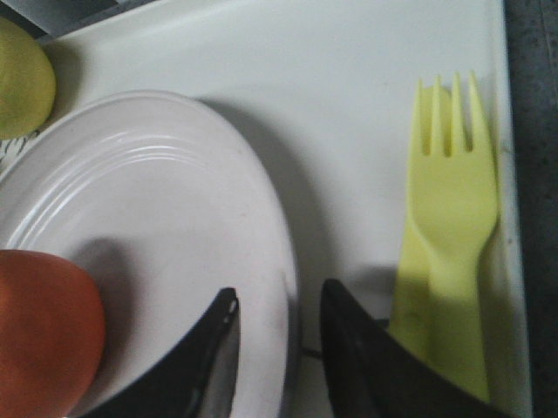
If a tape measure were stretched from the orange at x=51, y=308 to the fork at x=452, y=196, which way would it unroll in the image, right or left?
right
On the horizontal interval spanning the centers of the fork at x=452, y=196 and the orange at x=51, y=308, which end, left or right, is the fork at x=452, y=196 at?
right
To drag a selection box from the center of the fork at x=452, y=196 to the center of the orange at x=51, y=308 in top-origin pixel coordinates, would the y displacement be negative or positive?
positive
